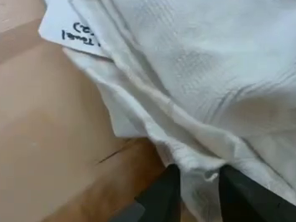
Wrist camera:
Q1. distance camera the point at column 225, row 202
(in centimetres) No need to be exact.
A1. It's roughly 9 centimetres from the lens.

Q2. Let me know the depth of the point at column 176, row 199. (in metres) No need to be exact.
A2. Somewhere near 0.08 metres.

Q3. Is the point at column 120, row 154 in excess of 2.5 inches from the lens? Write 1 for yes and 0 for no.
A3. 1

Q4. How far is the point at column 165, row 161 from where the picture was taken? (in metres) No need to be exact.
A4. Roughly 0.12 metres from the viewpoint.

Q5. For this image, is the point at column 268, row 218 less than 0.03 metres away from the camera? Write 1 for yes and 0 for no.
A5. 0

